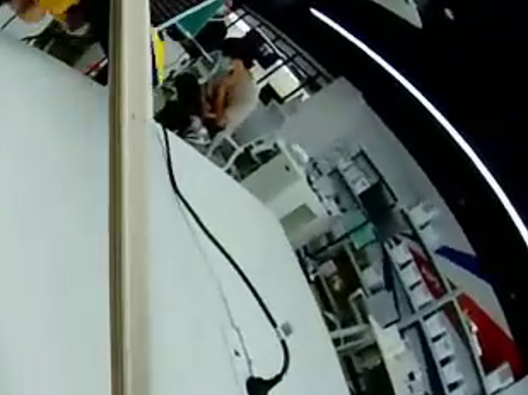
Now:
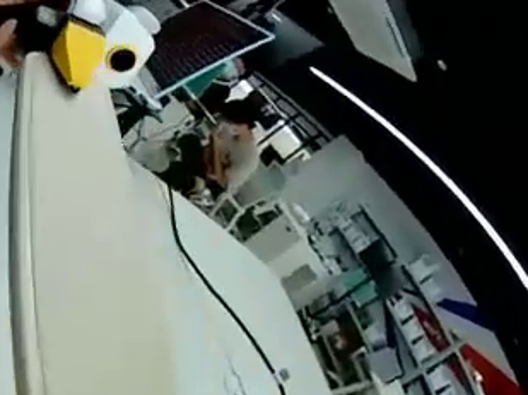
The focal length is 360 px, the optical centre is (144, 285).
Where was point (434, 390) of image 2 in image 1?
[430, 337]
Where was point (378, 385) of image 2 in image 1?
[375, 329]
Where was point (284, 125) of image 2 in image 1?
[283, 65]
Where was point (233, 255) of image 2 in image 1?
[231, 198]
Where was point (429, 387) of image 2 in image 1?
[425, 334]
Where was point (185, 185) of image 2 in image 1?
[181, 124]
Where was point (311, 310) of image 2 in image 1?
[309, 250]
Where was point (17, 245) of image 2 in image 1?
moved
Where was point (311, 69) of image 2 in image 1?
[312, 10]
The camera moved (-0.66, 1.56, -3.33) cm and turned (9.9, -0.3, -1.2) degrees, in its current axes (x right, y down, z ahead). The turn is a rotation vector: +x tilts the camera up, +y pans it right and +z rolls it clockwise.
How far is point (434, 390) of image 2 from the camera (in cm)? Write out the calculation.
Match in image 1: (430, 337)
Lens distortion: too large to triangulate
Estimated depth ~ 326.1 cm
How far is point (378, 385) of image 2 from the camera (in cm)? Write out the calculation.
Match in image 1: (375, 329)
Lens distortion: too large to triangulate
Estimated depth ~ 232.0 cm
